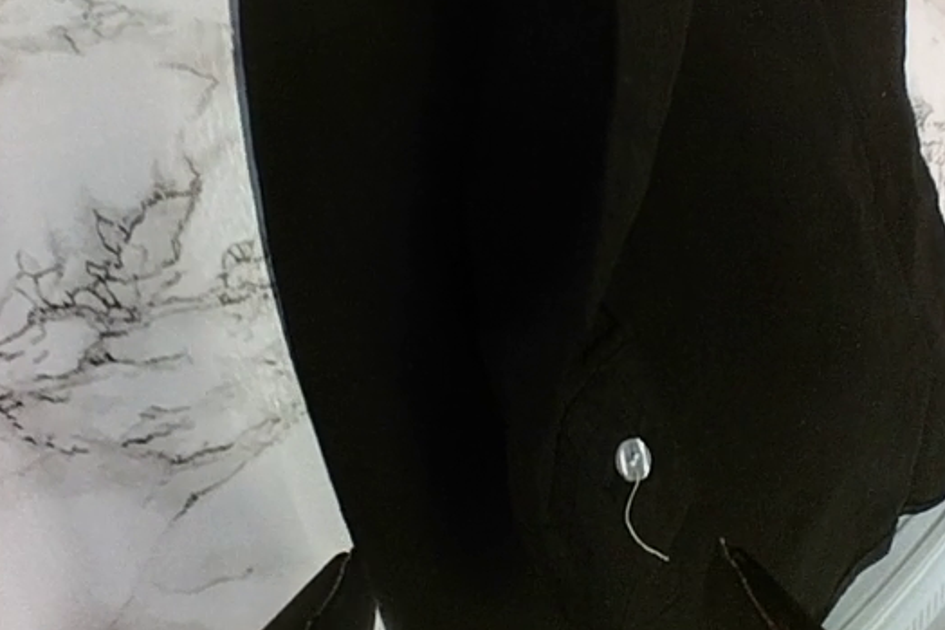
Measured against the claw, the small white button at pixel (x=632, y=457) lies right.
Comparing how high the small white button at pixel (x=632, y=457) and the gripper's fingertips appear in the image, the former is higher.
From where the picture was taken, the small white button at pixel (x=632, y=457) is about 187 mm away.
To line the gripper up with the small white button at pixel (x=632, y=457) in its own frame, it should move 30 mm right and 46 mm down.
